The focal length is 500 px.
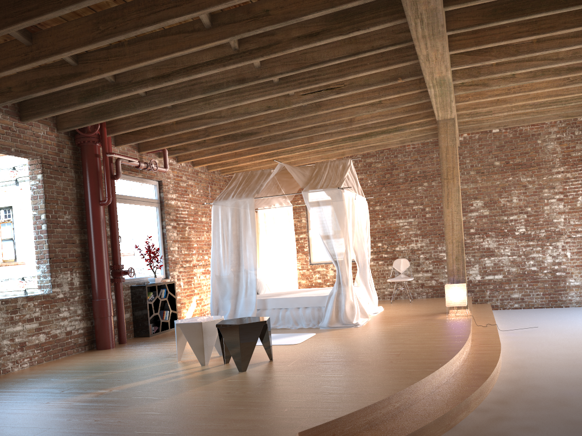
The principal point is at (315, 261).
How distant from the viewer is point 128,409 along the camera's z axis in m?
4.06

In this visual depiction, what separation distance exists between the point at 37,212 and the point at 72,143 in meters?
1.16

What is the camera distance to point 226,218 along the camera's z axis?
26.7ft

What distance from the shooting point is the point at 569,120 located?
9.81 m

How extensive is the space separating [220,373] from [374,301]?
14.2 ft

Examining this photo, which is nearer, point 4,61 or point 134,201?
point 4,61

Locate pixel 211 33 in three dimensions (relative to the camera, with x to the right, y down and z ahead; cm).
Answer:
(-102, -221, 486)

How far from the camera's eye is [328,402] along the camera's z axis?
3.85 metres

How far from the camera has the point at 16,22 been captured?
13.4 feet

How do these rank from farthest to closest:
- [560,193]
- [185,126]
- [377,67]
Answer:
[560,193], [185,126], [377,67]

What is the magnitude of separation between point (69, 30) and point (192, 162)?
220 inches

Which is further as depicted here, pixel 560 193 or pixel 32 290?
pixel 32 290

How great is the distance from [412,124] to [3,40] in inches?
265

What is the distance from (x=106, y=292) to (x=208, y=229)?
149 inches

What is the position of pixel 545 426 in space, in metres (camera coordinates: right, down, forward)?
(1.76, 1.26, 3.83)

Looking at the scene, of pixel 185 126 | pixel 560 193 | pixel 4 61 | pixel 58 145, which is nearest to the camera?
pixel 4 61

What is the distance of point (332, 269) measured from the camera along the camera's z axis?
37.2 ft

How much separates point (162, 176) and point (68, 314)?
3323 millimetres

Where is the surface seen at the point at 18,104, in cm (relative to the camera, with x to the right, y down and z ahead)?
(-376, -198, 632)

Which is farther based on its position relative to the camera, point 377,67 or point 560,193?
point 560,193

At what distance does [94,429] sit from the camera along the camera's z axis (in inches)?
142

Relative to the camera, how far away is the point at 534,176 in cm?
1002

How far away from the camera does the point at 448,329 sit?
21.9ft
